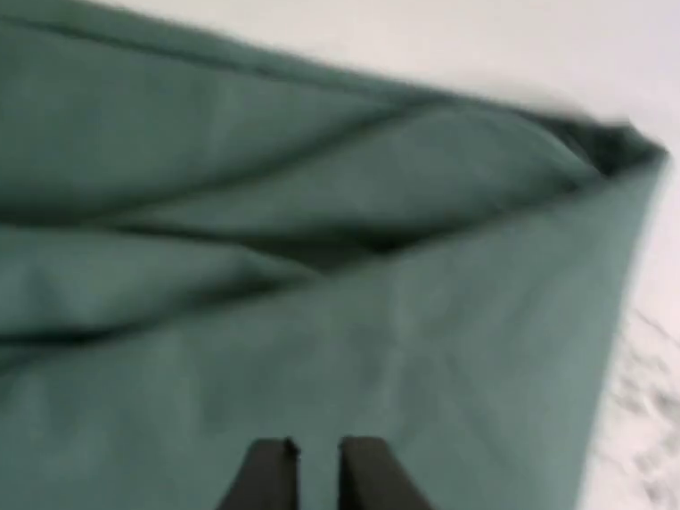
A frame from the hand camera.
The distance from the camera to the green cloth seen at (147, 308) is 27.5 cm.
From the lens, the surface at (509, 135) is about 30.0 cm away.
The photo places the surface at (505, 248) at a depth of 29.6 cm.
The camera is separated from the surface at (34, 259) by 27.3 cm.
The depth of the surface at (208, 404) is 27.4 cm.
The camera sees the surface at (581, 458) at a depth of 28.7 cm.
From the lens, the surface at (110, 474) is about 27.3 cm away.
